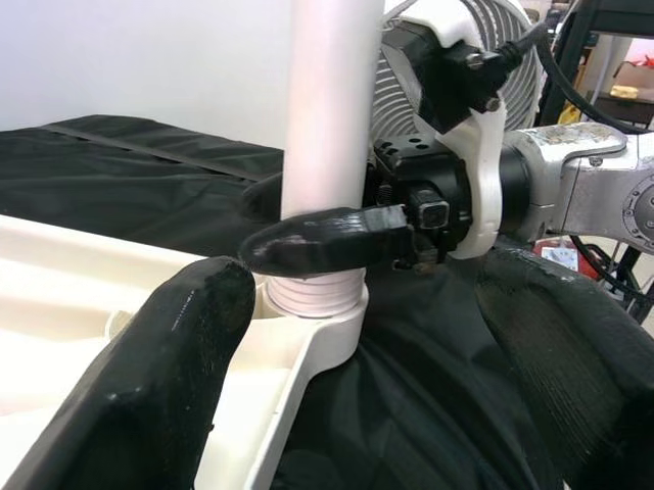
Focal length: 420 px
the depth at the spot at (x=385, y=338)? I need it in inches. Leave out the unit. 9.0
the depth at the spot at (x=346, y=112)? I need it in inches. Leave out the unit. 6.7
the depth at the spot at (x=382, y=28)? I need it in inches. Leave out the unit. 6.5
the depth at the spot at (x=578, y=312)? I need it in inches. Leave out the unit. 2.6
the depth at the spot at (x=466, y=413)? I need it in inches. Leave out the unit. 7.6
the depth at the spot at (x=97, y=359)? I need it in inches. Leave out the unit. 2.5
